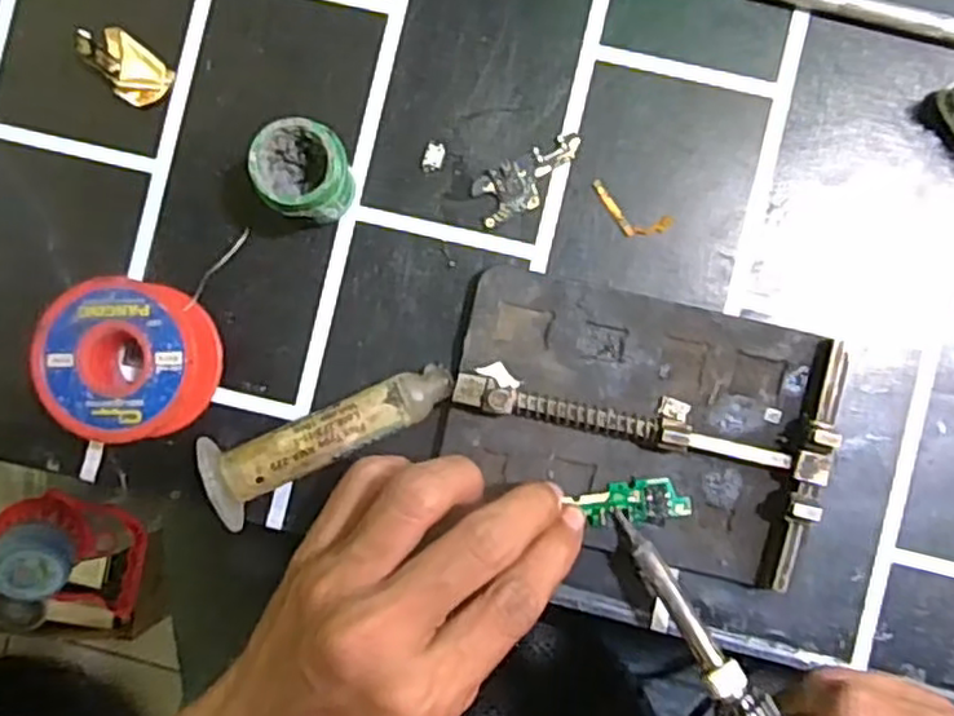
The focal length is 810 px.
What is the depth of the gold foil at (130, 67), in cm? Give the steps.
Endpoints: (77, 28), (163, 100)
Physical size: about 4.0 cm
Size in the image = sqrt((163 - 77)^2 + (100 - 28)^2) = 112 px
Depth = focal length * physical size / size in the image = 810 * 4.0 / 112 = 28.9 cm
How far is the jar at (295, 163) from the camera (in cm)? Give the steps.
Endpoints: (247, 170), (351, 170)
Physical size: about 3.5 cm
Size in the image = 351 - 247 = 104 px
Depth = focal length * physical size / size in the image = 810 * 3.5 / 104 = 27.3 cm
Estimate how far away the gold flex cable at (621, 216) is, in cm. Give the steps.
Endpoints: (591, 185), (670, 226)
Physical size: about 3.1 cm
Size in the image = sqrt((670 - 591)^2 + (226 - 185)^2) = 89 px
Depth = focal length * physical size / size in the image = 810 * 3.1 / 89 = 28.2 cm
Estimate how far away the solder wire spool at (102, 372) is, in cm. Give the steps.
Endpoints: (28, 359), (224, 359)
Physical size: about 6.7 cm
Size in the image = 224 - 28 = 196 px
Depth = focal length * physical size / size in the image = 810 * 6.7 / 196 = 27.7 cm
